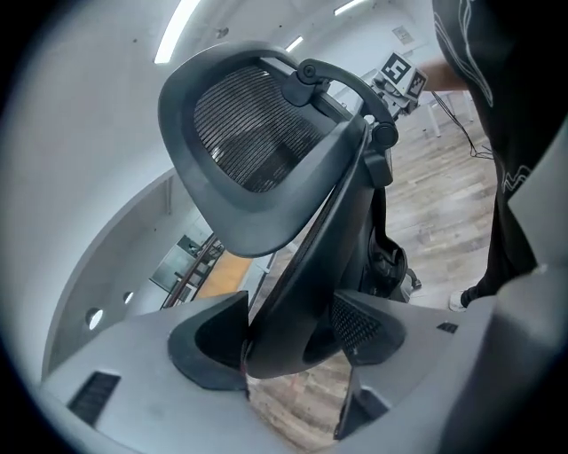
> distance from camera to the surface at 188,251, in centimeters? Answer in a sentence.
The surface at 188,251 has a depth from the camera of 671.7 centimeters.
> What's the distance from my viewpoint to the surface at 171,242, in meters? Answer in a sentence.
The distance from the camera to the surface at 171,242 is 5.658 meters.
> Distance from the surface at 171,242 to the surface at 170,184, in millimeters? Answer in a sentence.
The actual distance between the surface at 170,184 and the surface at 171,242 is close to 3360 millimeters.
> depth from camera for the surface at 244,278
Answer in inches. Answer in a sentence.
The distance between the lens and the surface at 244,278 is 37.3 inches.
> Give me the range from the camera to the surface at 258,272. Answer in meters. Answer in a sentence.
Seen from the camera, the surface at 258,272 lies at a depth of 2.061 meters.
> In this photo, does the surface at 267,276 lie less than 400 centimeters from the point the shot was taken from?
yes
